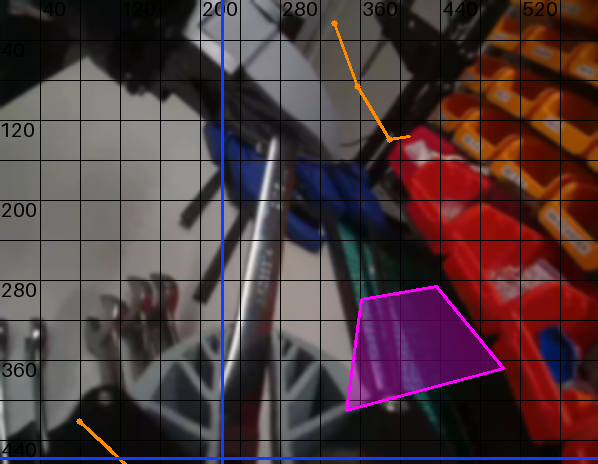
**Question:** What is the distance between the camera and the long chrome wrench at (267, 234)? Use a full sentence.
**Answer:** The distance from the camera to the long chrome wrench at (267, 234) is 12.8 cm.

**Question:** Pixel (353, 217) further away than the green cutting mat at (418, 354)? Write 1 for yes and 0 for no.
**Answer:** 1

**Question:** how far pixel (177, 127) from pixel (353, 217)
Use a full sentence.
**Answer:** distance from pixel (177, 127) to pixel (353, 217) is roughly 27.6 cm

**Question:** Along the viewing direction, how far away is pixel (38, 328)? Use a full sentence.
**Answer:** The z-distance from the camera to pixel (38, 328) is 15.4 cm.

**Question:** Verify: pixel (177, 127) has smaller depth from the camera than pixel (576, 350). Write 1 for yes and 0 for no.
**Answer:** 0

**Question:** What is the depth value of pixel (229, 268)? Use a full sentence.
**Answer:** Looking through the camera, pixel (229, 268) is about 30.7 cm away.

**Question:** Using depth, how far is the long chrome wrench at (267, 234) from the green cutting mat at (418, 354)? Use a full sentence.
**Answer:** The straight-line distance between the long chrome wrench at (267, 234) and the green cutting mat at (418, 354) is 30.4 cm.

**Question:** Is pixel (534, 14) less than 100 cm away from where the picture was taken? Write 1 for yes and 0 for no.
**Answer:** 1

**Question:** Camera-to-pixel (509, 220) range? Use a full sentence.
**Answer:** Seen from the camera, pixel (509, 220) lies at a depth of 33.3 cm.

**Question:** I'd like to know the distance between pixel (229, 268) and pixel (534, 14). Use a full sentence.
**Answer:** As the crow flies, pixel (229, 268) to pixel (534, 14) is 57.4 cm.

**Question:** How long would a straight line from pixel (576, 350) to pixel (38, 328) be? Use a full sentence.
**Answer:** The segment joining pixel (576, 350) and pixel (38, 328) has a length of 35.8 cm.

